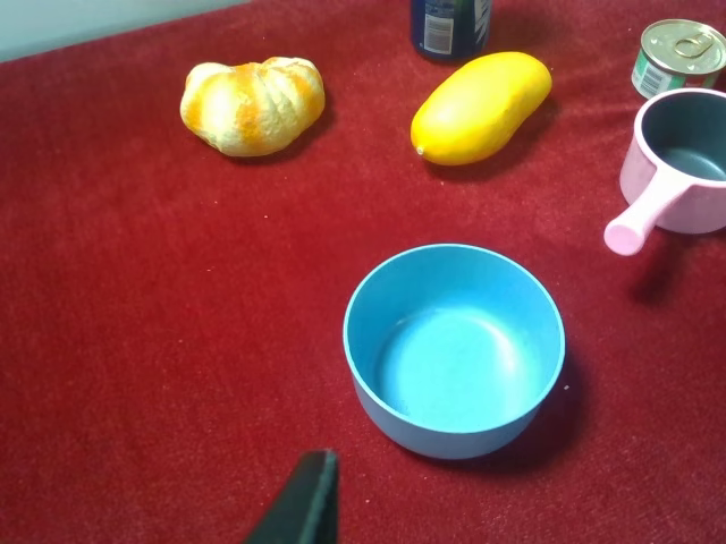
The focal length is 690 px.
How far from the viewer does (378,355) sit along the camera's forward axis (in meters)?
0.395

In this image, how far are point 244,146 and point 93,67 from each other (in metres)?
0.182

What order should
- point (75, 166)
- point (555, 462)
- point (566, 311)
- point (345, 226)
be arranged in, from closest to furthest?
1. point (555, 462)
2. point (566, 311)
3. point (345, 226)
4. point (75, 166)

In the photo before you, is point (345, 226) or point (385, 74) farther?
point (385, 74)

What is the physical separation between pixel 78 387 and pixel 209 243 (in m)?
0.120

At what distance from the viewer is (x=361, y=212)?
46.7 centimetres

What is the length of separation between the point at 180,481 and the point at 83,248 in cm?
17.8

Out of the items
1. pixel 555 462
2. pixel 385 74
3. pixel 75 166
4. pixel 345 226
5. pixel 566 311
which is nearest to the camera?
pixel 555 462

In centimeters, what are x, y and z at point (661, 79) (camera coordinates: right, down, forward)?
(21.4, -14.5, 50.9)

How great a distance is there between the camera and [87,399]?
390 millimetres

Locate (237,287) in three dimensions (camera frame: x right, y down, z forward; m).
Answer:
(-0.083, 0.006, 0.433)

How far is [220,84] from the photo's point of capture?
18.89 inches

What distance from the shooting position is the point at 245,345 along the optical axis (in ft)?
1.340

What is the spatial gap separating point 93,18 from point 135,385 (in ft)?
1.195

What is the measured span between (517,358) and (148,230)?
255mm

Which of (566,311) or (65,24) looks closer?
(566,311)

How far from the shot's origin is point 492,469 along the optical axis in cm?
36.0

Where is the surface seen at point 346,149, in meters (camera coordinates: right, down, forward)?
(-0.017, -0.094, 0.503)

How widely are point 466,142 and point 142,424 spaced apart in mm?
264

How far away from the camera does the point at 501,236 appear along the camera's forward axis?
0.452 meters

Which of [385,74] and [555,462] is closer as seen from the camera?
[555,462]

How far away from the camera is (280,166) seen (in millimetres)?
495

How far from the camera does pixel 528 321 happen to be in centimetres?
38.0
